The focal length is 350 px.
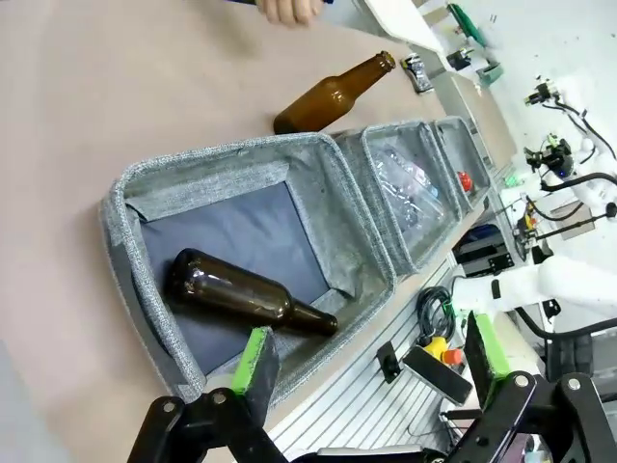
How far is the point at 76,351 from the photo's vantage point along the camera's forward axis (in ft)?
0.806

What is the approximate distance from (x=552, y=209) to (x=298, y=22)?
229.6 cm

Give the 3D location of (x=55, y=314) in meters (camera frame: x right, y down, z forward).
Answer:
(-0.220, 0.068, 0.242)

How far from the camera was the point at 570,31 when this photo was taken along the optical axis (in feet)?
5.956

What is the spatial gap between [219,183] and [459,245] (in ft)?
7.264

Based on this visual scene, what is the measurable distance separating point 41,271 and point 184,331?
14.7cm

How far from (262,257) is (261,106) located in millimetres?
227

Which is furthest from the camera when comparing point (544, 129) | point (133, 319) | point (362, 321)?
point (544, 129)

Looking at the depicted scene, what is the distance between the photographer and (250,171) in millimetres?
414

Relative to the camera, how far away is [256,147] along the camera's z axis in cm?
34.1

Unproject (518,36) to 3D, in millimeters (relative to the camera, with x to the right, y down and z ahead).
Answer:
(1644, -1577, 2074)

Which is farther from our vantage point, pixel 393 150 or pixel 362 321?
pixel 393 150

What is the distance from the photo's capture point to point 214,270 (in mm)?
301

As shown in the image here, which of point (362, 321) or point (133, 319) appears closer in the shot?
point (133, 319)

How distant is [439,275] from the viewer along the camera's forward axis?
38.73 inches

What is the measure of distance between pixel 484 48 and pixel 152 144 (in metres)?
2.421

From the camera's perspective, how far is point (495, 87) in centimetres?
239.8

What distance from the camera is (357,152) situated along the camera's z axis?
45.2cm

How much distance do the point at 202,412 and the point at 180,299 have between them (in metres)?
0.204

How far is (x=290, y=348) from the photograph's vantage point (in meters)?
0.383

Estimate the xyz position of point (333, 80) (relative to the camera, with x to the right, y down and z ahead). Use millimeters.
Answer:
(30, -194, 406)

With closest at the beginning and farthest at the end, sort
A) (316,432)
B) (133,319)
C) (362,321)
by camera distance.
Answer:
(133,319) < (362,321) < (316,432)
